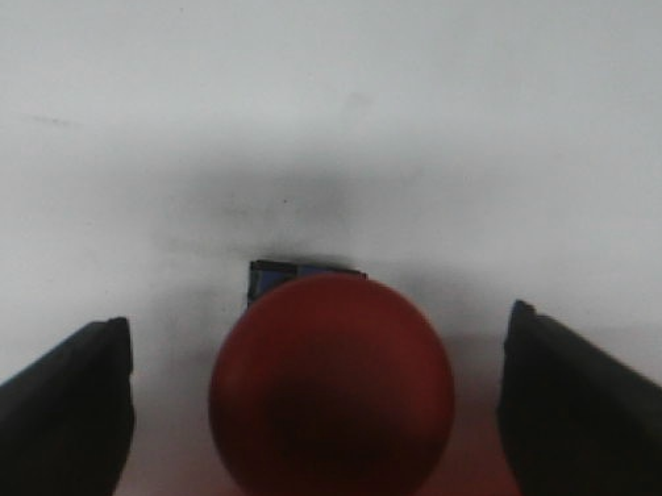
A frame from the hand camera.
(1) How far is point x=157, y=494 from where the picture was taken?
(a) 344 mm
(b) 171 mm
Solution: b
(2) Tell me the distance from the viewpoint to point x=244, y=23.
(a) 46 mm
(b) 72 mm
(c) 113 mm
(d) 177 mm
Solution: d
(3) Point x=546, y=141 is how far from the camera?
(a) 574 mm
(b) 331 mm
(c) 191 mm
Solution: c
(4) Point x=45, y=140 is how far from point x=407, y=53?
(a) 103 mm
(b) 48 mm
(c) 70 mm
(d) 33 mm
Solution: a
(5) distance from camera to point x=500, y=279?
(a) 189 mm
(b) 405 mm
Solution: a
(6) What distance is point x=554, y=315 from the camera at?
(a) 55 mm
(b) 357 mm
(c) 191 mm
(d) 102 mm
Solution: c
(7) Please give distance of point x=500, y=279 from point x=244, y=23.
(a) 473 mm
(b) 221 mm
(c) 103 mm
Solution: c
